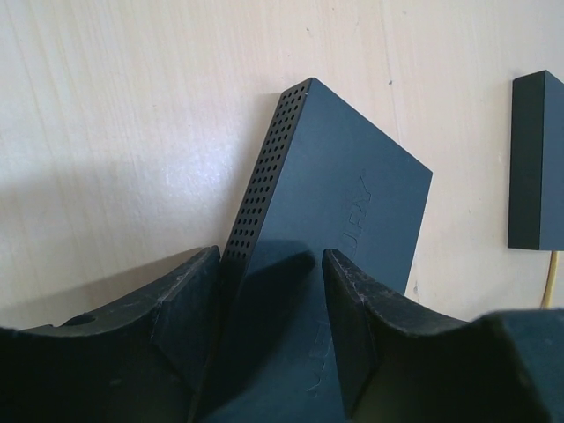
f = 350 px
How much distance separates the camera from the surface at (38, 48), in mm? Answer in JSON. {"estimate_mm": 115}
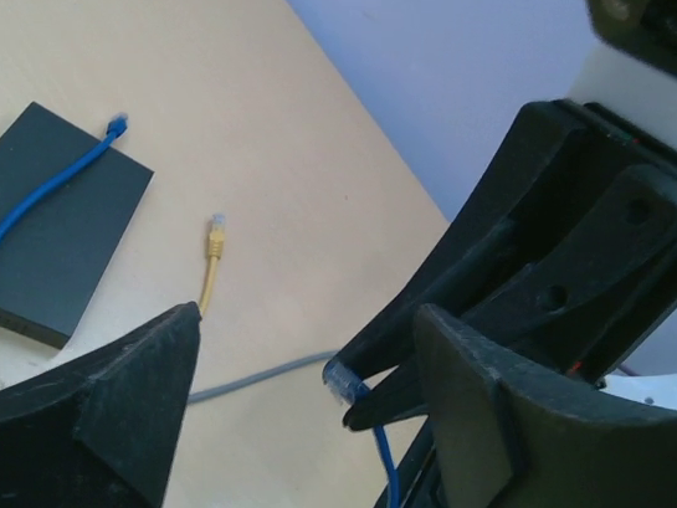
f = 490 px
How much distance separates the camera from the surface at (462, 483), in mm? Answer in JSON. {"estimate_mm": 104}
